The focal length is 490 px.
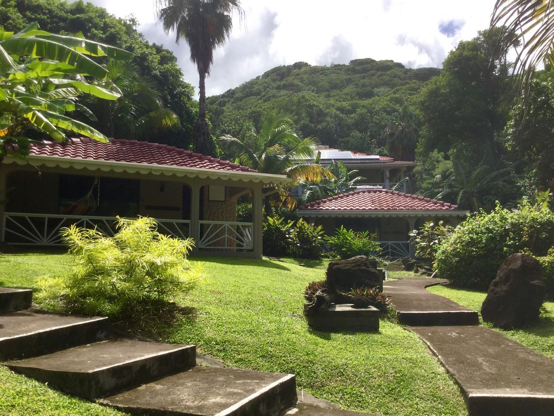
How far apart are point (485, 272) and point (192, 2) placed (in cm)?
2046

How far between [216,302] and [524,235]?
778 centimetres

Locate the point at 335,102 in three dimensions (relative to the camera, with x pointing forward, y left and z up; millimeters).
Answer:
(55781, -6658, 12027)

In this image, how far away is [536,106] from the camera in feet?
65.0

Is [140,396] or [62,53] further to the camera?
[62,53]

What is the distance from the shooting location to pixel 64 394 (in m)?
3.55

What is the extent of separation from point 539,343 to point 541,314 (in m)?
1.64

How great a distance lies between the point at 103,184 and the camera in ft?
53.9

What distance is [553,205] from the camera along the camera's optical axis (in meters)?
17.7

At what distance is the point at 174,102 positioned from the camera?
29891mm

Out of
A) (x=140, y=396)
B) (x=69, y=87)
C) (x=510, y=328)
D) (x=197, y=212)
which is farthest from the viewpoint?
(x=197, y=212)

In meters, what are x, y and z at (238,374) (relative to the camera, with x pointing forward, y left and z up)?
(4.38, 0.35, -1.49)

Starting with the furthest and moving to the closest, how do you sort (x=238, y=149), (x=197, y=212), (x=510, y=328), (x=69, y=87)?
(x=238, y=149) > (x=197, y=212) > (x=69, y=87) > (x=510, y=328)

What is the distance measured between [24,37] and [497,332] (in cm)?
816

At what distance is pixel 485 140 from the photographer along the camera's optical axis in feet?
126

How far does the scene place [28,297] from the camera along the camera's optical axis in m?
5.73

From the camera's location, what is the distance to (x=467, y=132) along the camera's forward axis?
3872cm

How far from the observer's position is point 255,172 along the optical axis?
15.0 meters

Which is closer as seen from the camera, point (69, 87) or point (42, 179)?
point (69, 87)

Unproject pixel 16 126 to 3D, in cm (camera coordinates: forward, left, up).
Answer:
(764, 407, 126)

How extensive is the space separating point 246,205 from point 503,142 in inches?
856

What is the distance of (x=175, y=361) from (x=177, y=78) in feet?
93.0
